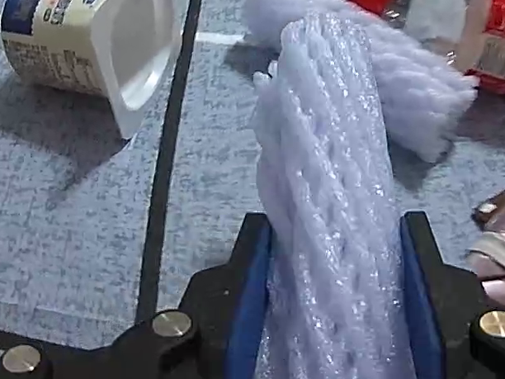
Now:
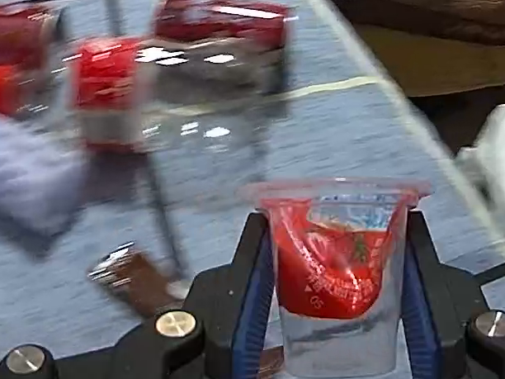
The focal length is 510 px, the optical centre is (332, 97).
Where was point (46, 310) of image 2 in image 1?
hidden
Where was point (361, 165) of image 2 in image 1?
out of view
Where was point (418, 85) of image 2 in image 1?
out of view
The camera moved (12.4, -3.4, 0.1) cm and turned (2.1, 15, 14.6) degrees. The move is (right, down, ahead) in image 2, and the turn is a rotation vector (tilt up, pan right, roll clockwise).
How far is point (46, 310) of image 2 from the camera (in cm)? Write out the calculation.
Same point in image 1: hidden, so can't triangulate
Depth by eye: about 18.1 cm
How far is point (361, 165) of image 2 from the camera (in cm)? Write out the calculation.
Same point in image 1: out of view, so can't triangulate
Depth by eye: about 28.1 cm
